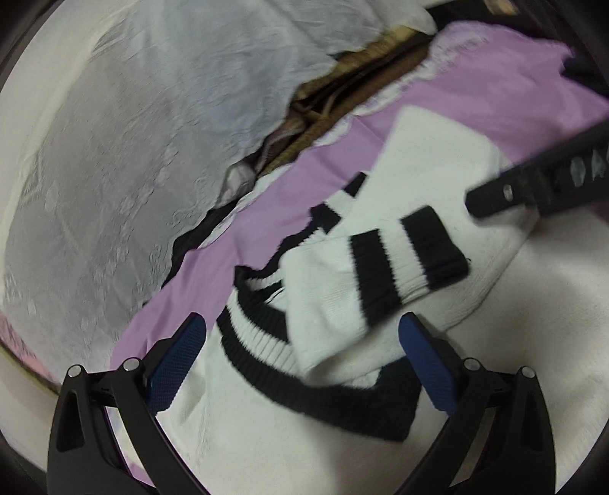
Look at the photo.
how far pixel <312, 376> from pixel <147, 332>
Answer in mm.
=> 376mm
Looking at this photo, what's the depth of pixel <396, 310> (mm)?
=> 112mm
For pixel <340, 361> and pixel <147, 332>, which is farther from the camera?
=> pixel <147, 332>
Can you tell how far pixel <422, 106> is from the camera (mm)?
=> 221mm
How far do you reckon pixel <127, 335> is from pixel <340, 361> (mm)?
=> 569mm
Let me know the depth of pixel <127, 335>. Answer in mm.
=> 428mm
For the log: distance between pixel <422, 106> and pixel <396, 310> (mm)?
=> 255mm
